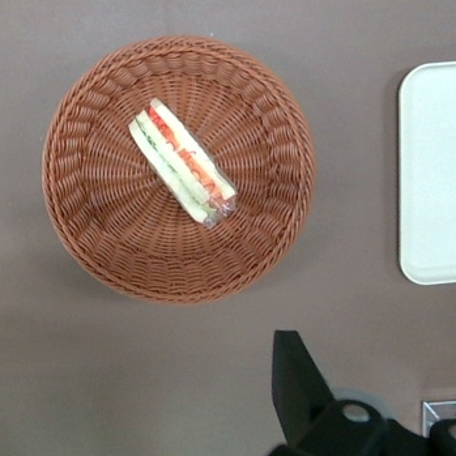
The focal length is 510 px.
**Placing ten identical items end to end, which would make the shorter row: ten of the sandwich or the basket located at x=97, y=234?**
the sandwich

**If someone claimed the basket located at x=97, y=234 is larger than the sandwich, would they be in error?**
no

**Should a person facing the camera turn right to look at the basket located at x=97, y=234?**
yes

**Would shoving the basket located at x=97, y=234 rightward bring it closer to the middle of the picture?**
yes

